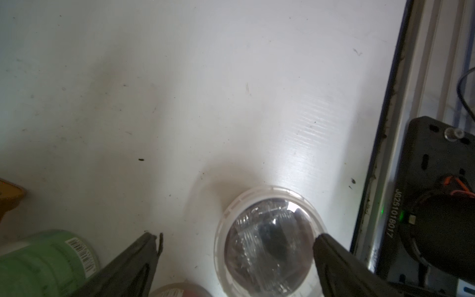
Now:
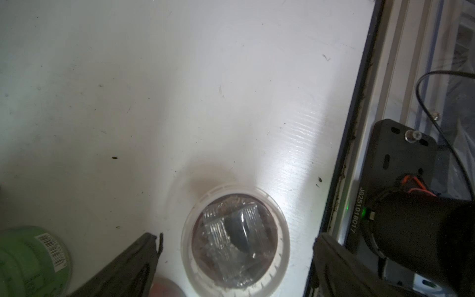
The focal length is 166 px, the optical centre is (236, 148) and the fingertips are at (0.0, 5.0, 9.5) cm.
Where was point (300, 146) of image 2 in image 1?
[332, 146]
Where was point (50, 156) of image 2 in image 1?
[77, 158]
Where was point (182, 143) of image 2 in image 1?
[209, 143]
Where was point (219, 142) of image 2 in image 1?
[247, 142]
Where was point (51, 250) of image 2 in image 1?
[81, 255]
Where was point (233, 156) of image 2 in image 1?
[262, 157]
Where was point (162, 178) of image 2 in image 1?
[190, 181]
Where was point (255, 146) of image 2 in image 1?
[285, 146]
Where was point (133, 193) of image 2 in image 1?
[161, 196]
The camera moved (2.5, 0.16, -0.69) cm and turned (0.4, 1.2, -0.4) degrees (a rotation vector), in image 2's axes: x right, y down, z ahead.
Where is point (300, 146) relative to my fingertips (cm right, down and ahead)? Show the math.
In image 1: (332, 146)
Lens distortion: small
Without the rotation = (332, 146) rotated by (-0.4, -1.2, 0.4) degrees = (327, 148)
Parallax in x = 327 - 300 = 27 px
Pixels from centre = 327 - 236 = 91 px
Depth = (focal length · move right - pixels from centre · move ahead) / parallax = (166 · 2.5 - 91 · (-0.69)) / 27 = (415 - (-62.79)) / 27 = 477.79 / 27 = 17.7 cm
Right of the camera = (x - centre x) · depth / focal length = (300 - 236) · 17.7 / 166 = 6.8 cm
Down from the camera = (y - centre y) · depth / focal length = (146 - 148) · 17.7 / 166 = -0.2 cm
Offset = (right, down, depth) - fingertips = (6.8, -0.2, 17.7) - (0.0, 5.0, 9.5) = (6.8, -5.2, 8.2) cm
Would the fingertips close on that exact spot? no
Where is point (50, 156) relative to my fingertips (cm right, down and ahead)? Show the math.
In image 1: (77, 158)
Lens distortion: small
Without the rotation = (77, 158) rotated by (-0.4, -1.2, 0.4) degrees = (70, 158)
Parallax in x = 70 - 50 = 20 px
Pixels from centre = 70 - 236 = -166 px
Depth = (focal length · move right - pixels from centre · move ahead) / parallax = (166 · 2.5 - (-166) · (-0.69)) / 20 = (415 - 114.54) / 20 = 300.46 / 20 = 15.0 cm
Right of the camera = (x - centre x) · depth / focal length = (50 - 236) · 15.0 / 166 = -16.8 cm
Down from the camera = (y - centre y) · depth / focal length = (156 - 148) · 15.0 / 166 = 0.7 cm
Offset = (right, down, depth) - fingertips = (-16.8, 0.7, 15.0) - (0.0, 5.0, 9.5) = (-16.8, -4.3, 5.5) cm
Would the fingertips close on that exact spot? no
